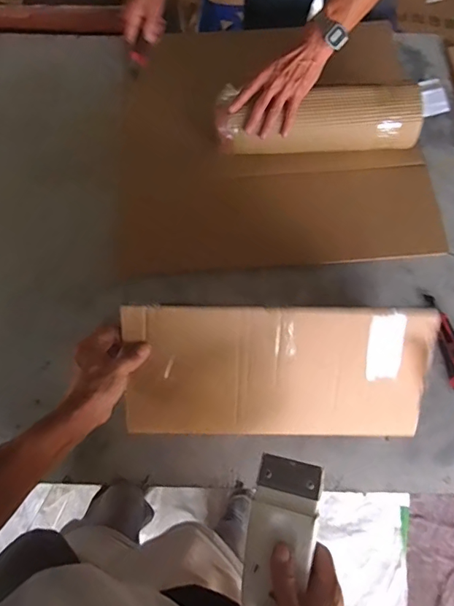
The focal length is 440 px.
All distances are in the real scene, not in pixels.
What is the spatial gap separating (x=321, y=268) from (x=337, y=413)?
265mm

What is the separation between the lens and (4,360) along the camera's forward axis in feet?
2.454

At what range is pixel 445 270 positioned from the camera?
0.775 metres

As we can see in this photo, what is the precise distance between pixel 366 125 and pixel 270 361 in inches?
18.63

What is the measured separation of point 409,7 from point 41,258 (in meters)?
1.938

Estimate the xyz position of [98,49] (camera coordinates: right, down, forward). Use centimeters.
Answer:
(-26.8, -52.8, 88.3)

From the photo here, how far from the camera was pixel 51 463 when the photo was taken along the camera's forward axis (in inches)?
18.83

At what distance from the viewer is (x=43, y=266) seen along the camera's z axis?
2.653 feet

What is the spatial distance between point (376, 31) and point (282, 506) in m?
0.951

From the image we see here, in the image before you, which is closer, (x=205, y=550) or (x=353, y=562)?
(x=205, y=550)

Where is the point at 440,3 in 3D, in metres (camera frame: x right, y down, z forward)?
(0.958, -1.343, 1.875)

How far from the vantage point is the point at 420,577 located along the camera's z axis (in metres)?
1.263

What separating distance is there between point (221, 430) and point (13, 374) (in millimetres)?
372

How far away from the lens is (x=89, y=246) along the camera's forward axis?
0.809 m

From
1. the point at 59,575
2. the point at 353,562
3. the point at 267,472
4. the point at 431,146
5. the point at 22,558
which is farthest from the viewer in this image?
the point at 353,562

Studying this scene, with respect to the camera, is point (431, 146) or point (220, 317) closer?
point (220, 317)

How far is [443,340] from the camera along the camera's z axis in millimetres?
718

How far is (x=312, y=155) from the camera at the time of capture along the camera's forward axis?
0.805m

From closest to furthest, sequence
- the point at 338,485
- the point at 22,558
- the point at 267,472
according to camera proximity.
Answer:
1. the point at 267,472
2. the point at 22,558
3. the point at 338,485

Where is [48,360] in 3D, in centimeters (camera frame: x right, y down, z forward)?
(-30.3, 9.6, 75.3)

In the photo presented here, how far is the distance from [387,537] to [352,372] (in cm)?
94.7

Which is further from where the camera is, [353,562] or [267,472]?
[353,562]

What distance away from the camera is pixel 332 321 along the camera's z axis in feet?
1.835
